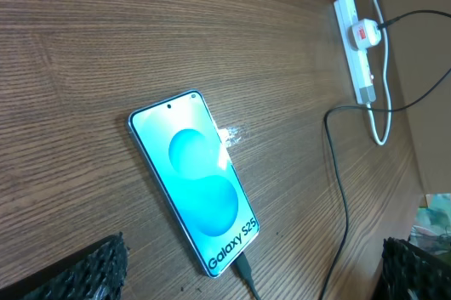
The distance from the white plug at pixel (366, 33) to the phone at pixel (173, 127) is 42.6 cm.
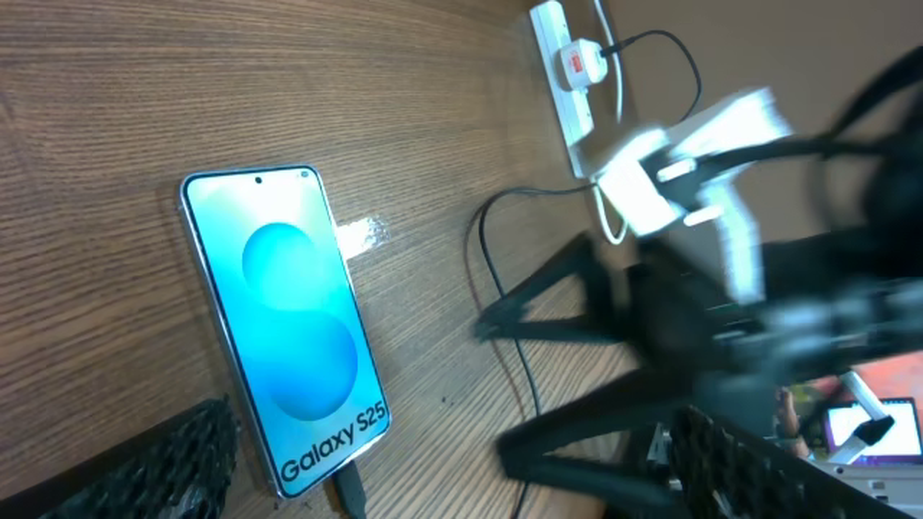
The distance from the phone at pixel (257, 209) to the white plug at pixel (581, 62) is 41.7 cm.
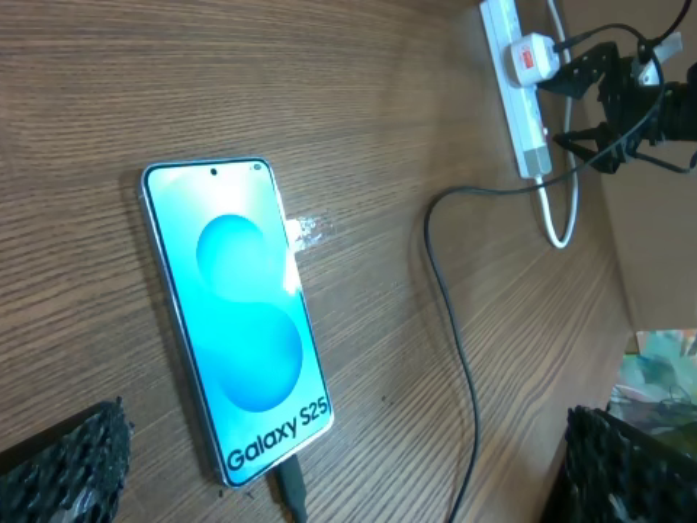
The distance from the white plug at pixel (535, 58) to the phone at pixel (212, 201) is 41.7 cm.
